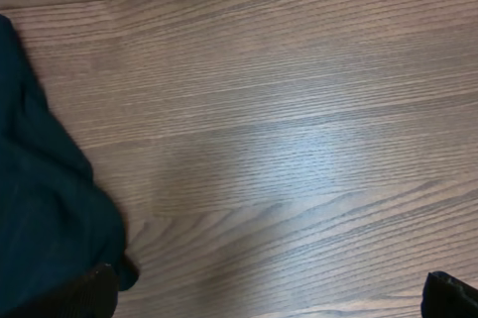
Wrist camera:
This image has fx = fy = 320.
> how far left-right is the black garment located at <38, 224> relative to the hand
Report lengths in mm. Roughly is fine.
I need to move sideways to line up with the black garment located at <38, 224>, and the move is 230 mm left.
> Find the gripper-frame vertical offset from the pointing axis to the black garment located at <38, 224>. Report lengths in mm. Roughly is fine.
The gripper's vertical error to the black garment located at <38, 224>, expressed in its own frame, is 114 mm down.
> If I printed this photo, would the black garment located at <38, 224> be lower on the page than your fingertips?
No.
